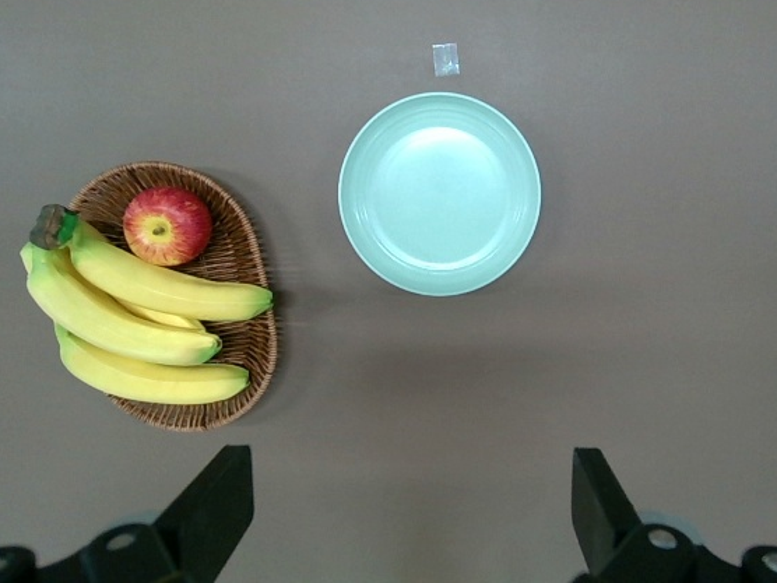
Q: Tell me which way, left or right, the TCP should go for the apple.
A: left
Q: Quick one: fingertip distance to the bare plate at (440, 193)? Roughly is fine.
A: 40 cm
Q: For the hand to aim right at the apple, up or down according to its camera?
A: up
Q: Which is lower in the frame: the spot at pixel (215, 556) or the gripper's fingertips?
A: the spot at pixel (215, 556)
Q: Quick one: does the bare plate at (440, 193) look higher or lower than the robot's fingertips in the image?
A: higher
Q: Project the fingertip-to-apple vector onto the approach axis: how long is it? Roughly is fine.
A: 34 cm
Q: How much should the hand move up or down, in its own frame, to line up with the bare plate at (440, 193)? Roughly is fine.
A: 9 cm up
